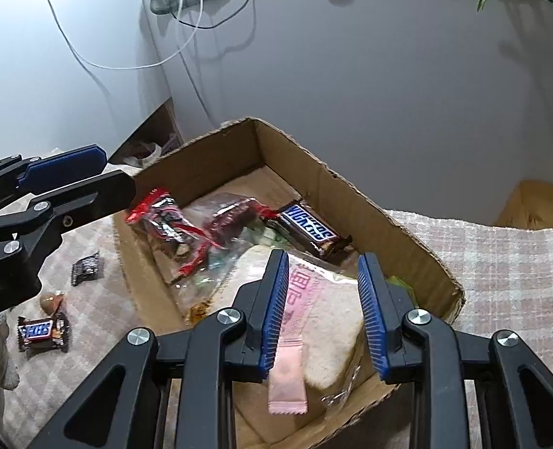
The camera sees point (x=423, y=198) at a depth of 71.7 centimetres.
Between point (x=321, y=2) and point (x=233, y=125), the distance is 36.1 centimetres.
Comparing how far point (x=86, y=270) and point (x=321, y=2) are from the camera, the nearer is point (x=86, y=270).
Ranking point (x=179, y=117) and point (x=537, y=23) by depth, the farther comes out as point (x=179, y=117).
The segment joining point (x=86, y=270) and point (x=537, y=23) has a length of 76.2 centimetres.
The image puts point (x=467, y=27) at a depth of 35.7 centimetres.
The camera sees point (x=233, y=125) at a depth of 28.6 centimetres.
